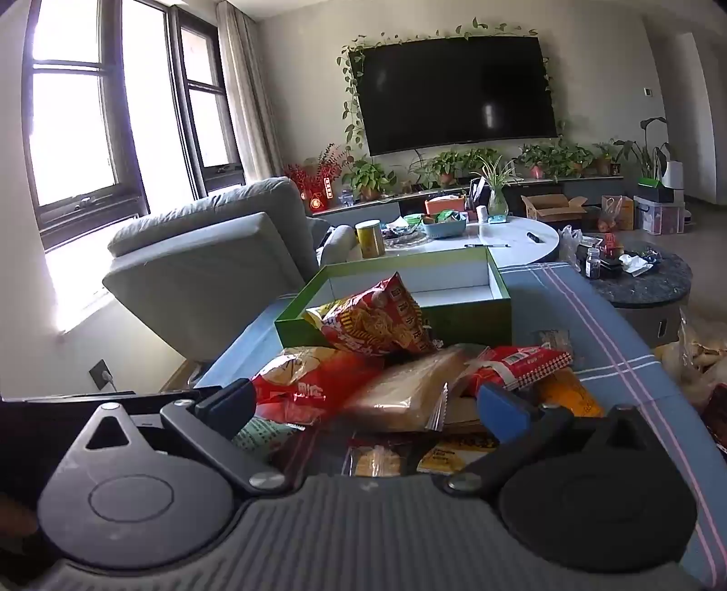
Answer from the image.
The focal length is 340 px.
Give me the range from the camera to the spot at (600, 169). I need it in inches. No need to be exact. 82 in
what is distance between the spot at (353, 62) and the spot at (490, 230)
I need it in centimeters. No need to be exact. 188 cm
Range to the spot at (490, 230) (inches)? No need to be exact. 45 in
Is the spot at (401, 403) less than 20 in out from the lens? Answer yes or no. Yes
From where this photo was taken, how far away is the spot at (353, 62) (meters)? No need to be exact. 2.08 m
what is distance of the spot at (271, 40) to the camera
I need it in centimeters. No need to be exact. 207 cm
